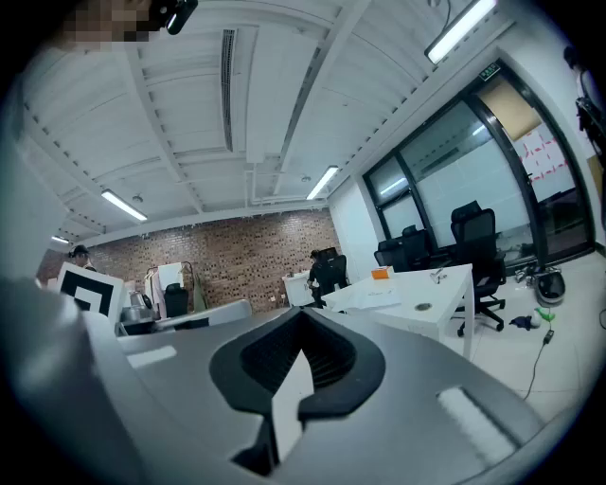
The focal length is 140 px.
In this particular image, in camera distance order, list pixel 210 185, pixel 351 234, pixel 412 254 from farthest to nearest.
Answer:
pixel 351 234 > pixel 210 185 > pixel 412 254

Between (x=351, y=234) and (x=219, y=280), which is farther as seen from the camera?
(x=351, y=234)

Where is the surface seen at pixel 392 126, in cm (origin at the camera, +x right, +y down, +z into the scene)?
(148.8, -184.3, 179.7)

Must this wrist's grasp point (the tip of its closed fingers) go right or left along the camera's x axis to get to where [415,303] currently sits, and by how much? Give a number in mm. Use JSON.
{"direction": "right", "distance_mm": 447}

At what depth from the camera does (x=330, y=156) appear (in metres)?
2.63

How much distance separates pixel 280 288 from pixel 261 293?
444 mm

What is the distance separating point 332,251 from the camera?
1901 mm

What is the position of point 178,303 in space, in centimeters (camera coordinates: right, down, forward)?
(-194.4, 104.4, 167.0)

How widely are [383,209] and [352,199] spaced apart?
734 mm

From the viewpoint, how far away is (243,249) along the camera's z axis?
3109 millimetres

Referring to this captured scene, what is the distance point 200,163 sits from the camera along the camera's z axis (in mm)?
1867

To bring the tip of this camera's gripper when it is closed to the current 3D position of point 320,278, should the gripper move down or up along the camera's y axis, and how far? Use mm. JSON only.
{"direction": "down", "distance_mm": 485}

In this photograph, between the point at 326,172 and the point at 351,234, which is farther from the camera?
the point at 351,234

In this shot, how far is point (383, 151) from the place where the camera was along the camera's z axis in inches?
90.90

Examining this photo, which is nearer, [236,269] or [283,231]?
[236,269]

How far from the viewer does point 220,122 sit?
1.34 m

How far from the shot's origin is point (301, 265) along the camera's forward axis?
347.9 cm

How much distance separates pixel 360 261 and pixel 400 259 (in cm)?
142.8

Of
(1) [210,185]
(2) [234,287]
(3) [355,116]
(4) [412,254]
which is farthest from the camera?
(2) [234,287]

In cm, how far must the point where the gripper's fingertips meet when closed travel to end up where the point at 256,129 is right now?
183.5

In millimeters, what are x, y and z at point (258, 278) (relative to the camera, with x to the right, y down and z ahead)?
(-1025, 957, 3053)

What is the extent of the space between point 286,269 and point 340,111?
10.622 ft

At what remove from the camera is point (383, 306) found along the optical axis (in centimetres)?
53.3

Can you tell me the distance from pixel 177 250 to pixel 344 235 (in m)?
4.13

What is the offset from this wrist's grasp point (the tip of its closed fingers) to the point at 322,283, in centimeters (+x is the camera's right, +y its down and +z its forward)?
(25.2, 55.9, 167.7)

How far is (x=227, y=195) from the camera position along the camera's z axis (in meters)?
2.98

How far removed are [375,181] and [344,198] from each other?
2.857 feet
